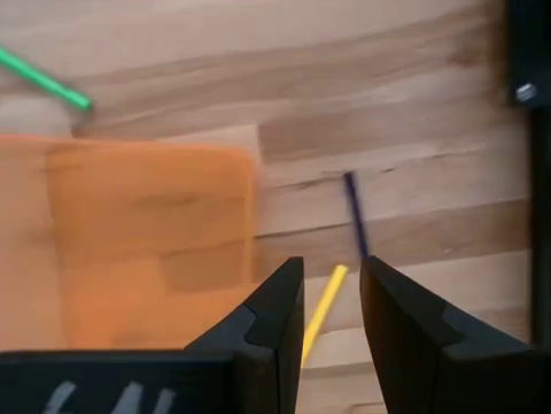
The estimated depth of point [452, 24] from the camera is 25.8 cm.
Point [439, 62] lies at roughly 26.5 cm from the camera.
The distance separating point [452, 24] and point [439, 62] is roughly 2.7 cm.
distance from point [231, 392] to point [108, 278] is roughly 33.3 cm
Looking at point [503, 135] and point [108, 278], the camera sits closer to point [503, 135].
